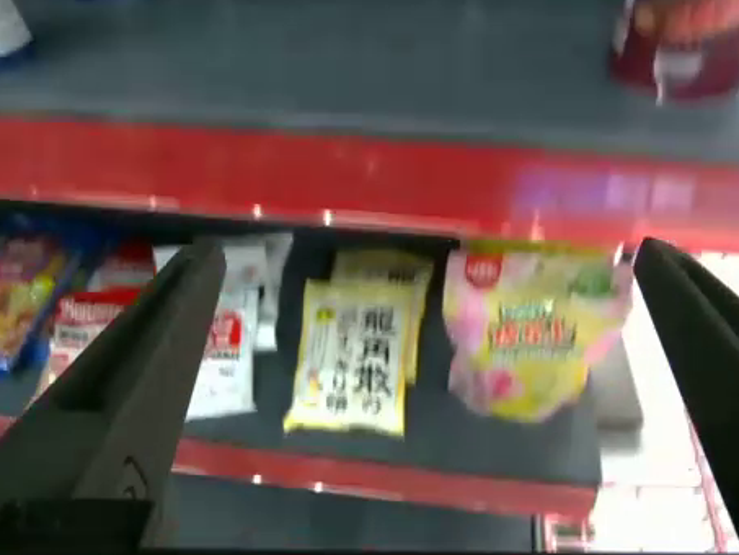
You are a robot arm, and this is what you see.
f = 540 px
Q1. What depth does the camera see the point at (615, 451) at (centimetres)? Answer in JSON.
A1. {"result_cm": 103.3}

Q2. How far away from the viewer does the point at (366, 531) sit (centimetres)? Answer in JSON.
A2. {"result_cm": 90.2}

Q3. Given 40 cm, is the point at (387, 190) nearer the camera than that? Answer in JSON.
A3. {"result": true}

Q4. What's the depth to the point at (736, 224) (centimetres)? Answer in JSON.
A4. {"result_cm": 23.6}

